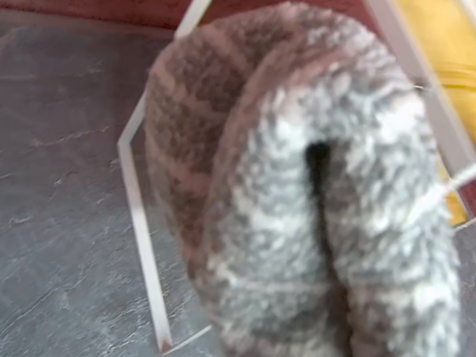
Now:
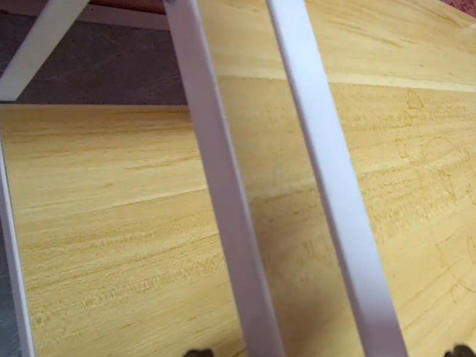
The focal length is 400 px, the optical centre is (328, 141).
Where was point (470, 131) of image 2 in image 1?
out of view
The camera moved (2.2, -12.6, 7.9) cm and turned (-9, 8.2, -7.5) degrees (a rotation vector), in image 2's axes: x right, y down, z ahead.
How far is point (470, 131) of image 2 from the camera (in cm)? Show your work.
In image 1: out of view, so can't triangulate
Estimated depth ≈ 22.2 cm
